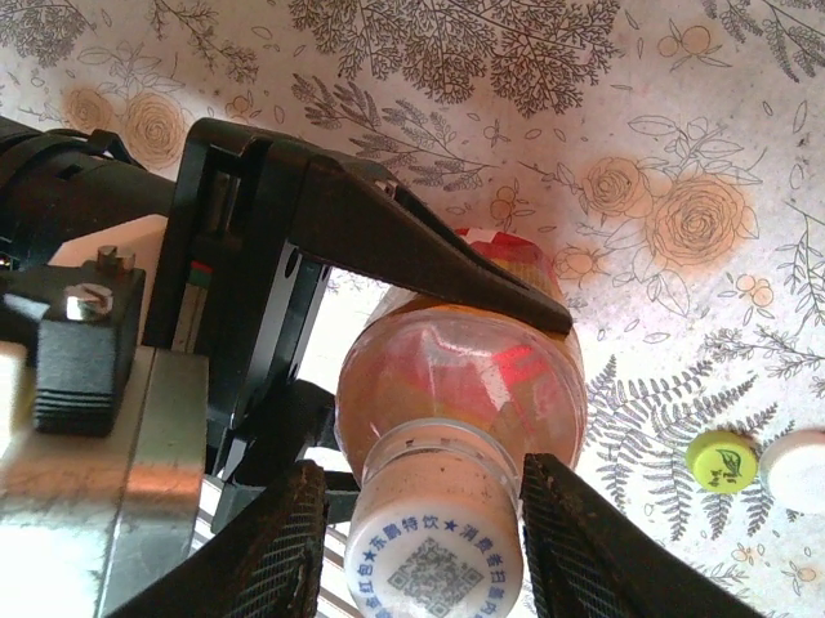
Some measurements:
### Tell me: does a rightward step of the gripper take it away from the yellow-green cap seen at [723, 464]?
No.

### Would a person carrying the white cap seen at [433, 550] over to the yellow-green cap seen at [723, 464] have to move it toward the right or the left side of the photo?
right

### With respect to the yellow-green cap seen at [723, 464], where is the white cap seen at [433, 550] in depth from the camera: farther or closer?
closer

